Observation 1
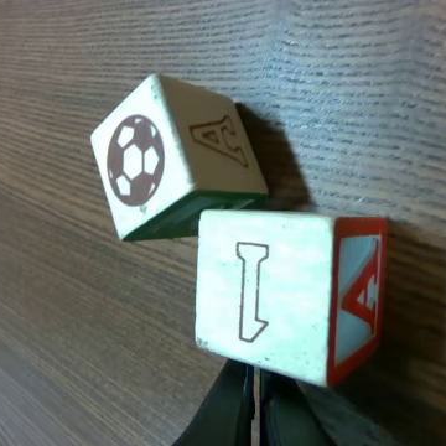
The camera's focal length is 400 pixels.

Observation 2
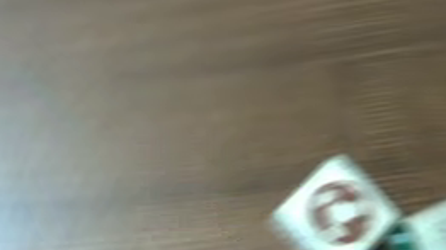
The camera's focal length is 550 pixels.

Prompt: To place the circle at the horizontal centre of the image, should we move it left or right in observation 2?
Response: left

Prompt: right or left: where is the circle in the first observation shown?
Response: left

